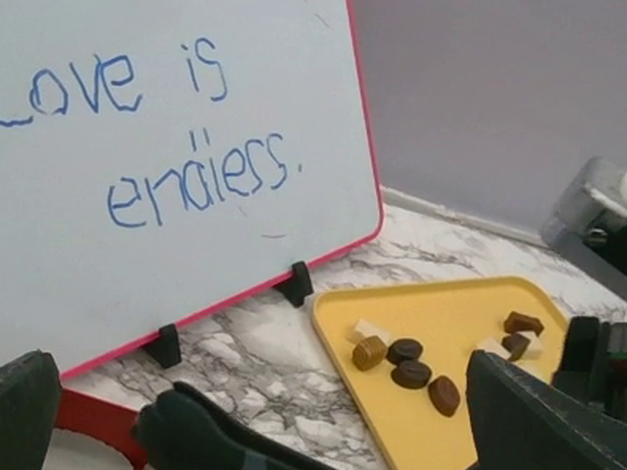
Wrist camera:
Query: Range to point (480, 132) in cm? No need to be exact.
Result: Its depth is about 80 cm.
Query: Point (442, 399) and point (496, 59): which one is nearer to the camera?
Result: Point (442, 399) is nearer the lens.
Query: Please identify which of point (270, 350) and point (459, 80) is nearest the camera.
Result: Pretty sure it's point (270, 350).
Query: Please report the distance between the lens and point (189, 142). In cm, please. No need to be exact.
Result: I'd say 53 cm.
